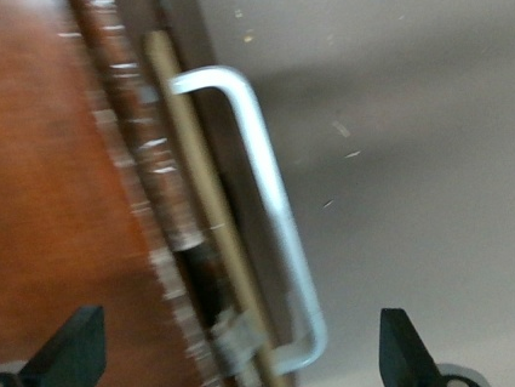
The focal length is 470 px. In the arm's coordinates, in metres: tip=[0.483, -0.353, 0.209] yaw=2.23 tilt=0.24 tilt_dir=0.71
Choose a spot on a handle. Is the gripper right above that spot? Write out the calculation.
Handle: at (272, 197)
Spot straight below the gripper: (255, 129)
Error right in the image: about 0.012 m
Error up in the image: about 0.010 m (measured in the arm's xy plane; from this camera angle, the point appears below the landing spot)
Image right, in the arm's axes = (cos(yaw), sin(yaw)) = (cos(2.23), sin(2.23)) = (-0.612, 0.790)
Image up, in the arm's axes = (-sin(yaw), cos(yaw)) = (-0.790, -0.612)
Move = error right * image right + error up * image up = 0.012 * (-0.612, 0.790) + 0.010 * (-0.790, -0.612) = (-0.015, 0.003) m
Goal = tip + move = (0.483, -0.353) + (-0.015, 0.003) = (0.468, -0.350) m
Distance to move = sqrt((-0.015)^2 + 0.003^2) = 0.015 m
Lined up (within 0.02 m)? 0.015 < 0.02, so yes
